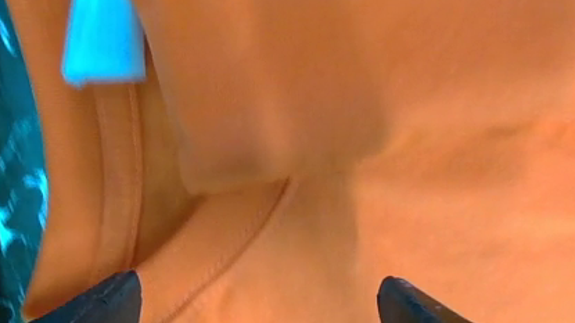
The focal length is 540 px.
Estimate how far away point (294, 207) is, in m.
0.17
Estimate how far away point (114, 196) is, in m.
0.16
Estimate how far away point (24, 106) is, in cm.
15.4
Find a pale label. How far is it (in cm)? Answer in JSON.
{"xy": [103, 24], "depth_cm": 13.0}
